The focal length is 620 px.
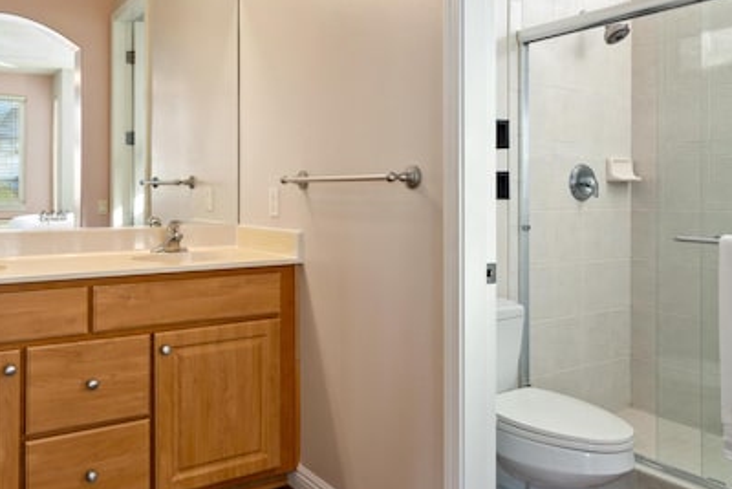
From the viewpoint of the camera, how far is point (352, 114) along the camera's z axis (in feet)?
6.43

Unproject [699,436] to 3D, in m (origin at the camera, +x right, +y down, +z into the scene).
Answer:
(1.28, 0.73, 2.60)

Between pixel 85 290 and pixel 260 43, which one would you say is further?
pixel 260 43

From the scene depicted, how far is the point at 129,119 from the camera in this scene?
2.41 metres

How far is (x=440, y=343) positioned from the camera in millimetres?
1708

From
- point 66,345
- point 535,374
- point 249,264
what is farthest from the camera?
point 535,374

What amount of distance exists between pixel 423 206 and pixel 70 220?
4.65 feet

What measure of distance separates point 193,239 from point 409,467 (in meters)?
1.30

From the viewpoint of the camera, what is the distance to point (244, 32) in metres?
2.53

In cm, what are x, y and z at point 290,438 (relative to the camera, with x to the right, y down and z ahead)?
(-28, 70, 230)

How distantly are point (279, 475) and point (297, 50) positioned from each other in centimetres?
157

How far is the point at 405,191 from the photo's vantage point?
179 centimetres

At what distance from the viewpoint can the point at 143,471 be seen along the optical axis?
1.98 metres

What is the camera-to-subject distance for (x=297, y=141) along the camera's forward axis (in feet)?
7.34

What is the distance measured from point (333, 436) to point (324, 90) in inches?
46.0

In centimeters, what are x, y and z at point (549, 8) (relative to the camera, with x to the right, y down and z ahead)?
(74, -96, 252)

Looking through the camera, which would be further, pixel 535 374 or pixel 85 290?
pixel 535 374

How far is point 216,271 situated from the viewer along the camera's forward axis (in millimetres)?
2096

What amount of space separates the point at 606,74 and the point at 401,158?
1421 millimetres

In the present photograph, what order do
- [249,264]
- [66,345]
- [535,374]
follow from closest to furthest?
[66,345] < [249,264] < [535,374]

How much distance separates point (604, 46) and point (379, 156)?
4.62ft

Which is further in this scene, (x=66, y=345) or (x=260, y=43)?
(x=260, y=43)

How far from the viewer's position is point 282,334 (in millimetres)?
2276
